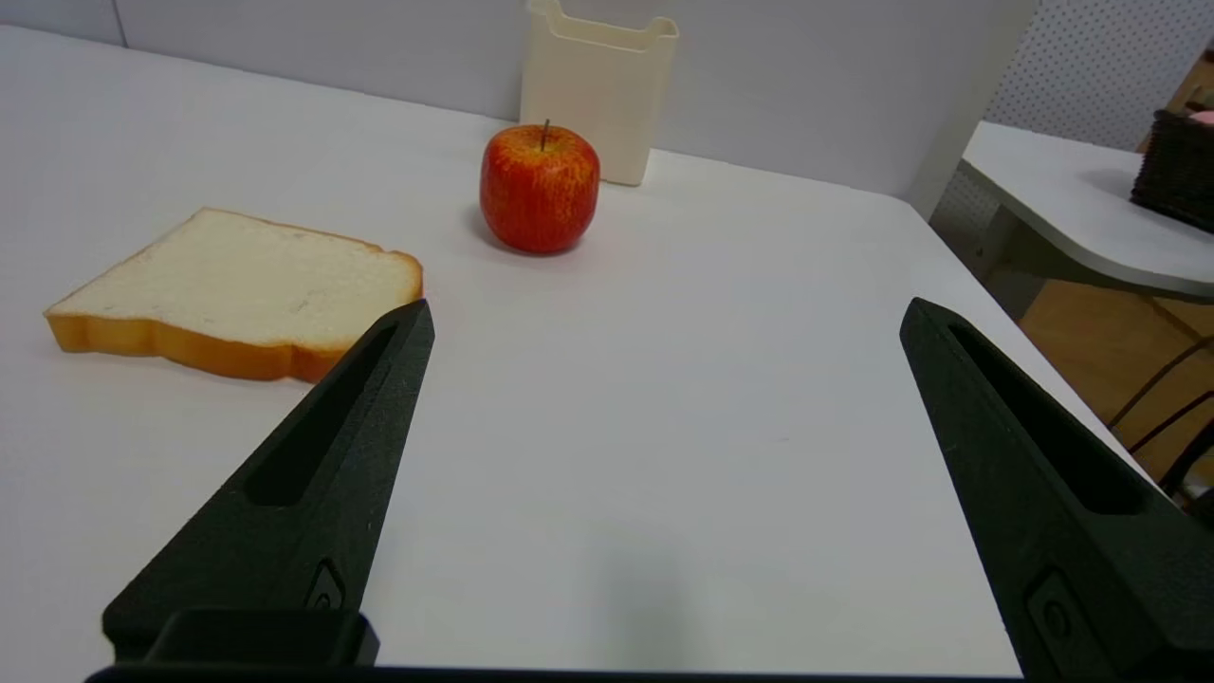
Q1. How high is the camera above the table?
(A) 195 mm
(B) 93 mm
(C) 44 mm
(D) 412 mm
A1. (A) 195 mm

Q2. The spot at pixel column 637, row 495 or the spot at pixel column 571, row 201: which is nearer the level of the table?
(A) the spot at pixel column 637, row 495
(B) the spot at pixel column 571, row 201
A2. (A) the spot at pixel column 637, row 495

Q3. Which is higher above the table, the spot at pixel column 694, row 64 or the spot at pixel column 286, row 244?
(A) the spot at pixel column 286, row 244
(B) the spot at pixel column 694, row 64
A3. (B) the spot at pixel column 694, row 64

